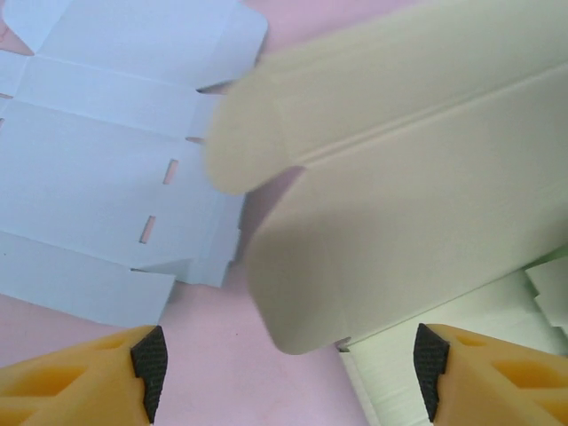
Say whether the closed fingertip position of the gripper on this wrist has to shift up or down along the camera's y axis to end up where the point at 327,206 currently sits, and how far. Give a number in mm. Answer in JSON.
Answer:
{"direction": "up", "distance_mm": 37}

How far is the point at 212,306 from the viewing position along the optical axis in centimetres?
22.5

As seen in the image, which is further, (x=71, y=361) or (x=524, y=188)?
(x=524, y=188)

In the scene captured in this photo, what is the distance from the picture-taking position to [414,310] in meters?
0.194

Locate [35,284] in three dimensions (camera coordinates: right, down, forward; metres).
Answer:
(-0.161, 0.047, 0.224)

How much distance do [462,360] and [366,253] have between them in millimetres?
76

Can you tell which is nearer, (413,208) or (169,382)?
(413,208)

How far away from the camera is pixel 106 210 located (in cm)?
24.4

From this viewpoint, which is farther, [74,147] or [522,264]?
[74,147]

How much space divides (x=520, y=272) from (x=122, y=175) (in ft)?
0.923

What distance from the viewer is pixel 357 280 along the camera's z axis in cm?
15.2

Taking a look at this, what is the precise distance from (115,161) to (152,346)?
205 millimetres

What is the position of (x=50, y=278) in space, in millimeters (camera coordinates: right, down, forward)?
(-153, 43, 225)

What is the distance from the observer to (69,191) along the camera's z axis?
0.815 feet

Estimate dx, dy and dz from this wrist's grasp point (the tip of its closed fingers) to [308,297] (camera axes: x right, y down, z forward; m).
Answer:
(0.008, 0.001, 0.051)

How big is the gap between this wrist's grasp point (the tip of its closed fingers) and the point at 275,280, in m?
0.040

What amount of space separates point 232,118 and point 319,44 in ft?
0.110

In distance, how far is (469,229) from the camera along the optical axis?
162mm

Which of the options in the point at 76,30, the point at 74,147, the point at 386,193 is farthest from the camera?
the point at 76,30

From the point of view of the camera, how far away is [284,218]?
121 millimetres

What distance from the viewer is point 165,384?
0.693 feet

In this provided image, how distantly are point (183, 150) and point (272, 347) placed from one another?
0.153 metres

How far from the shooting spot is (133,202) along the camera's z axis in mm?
246

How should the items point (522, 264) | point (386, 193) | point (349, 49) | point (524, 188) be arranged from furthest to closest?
point (522, 264)
point (524, 188)
point (386, 193)
point (349, 49)

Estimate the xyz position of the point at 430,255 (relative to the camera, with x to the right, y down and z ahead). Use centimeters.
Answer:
(6.8, 2.0, 16.3)

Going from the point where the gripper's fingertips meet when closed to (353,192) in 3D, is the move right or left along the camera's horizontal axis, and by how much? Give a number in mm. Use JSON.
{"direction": "right", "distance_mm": 23}

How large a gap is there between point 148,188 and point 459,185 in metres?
0.200
